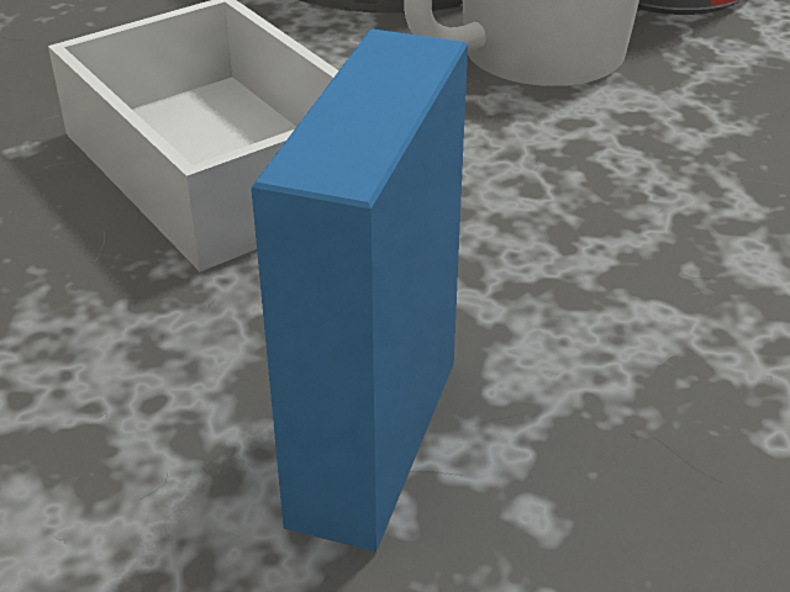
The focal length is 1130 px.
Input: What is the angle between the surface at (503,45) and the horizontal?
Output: 85 deg.
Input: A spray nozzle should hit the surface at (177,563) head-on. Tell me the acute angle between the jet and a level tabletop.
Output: 90 deg.
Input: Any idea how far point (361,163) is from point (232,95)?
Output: 22.5 cm.
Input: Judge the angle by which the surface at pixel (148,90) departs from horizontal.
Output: 90 deg.
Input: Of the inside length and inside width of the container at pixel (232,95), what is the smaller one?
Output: 6.3 cm.
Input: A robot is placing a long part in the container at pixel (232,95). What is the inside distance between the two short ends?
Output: 9.3 cm.
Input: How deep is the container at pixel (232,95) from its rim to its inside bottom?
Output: 3.1 cm.
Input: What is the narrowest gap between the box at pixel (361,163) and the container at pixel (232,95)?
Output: 6.1 cm.
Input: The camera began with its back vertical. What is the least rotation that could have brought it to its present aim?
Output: 39 deg.
